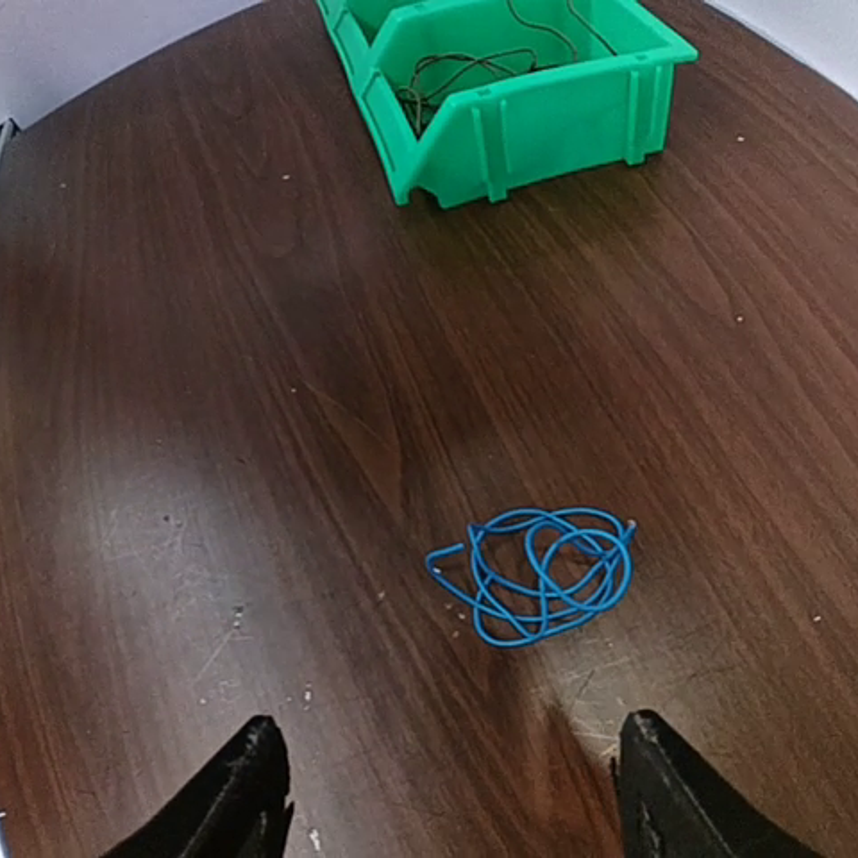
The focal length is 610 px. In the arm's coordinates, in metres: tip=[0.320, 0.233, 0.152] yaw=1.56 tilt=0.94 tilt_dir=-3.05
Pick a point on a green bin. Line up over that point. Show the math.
Green bin: at (596, 108)
Spot straight below the gripper: (503, 742)
Offset right in the picture ≈ 0.073 m
Offset up in the picture ≈ 0.295 m
Picture right, in the arm's axes = (cos(yaw), sin(yaw)) = (cos(1.56), sin(1.56)) = (0.011, 1.000)
Picture up, in the arm's axes = (-sin(yaw), cos(yaw)) = (-1.000, 0.011)
Move = offset right × picture right + offset up × picture up = 0.073 × (0.011, 1.000) + 0.295 × (-1.000, 0.011) = (-0.294, 0.076) m
New position = tip + move = (0.320, 0.233) + (-0.294, 0.076) = (0.026, 0.309) m
Length of the move = √((-0.294)² + 0.076²) = 0.304 m
Lined up before moving (within 0.02 m)? 0.304 ≥ 0.02, so no
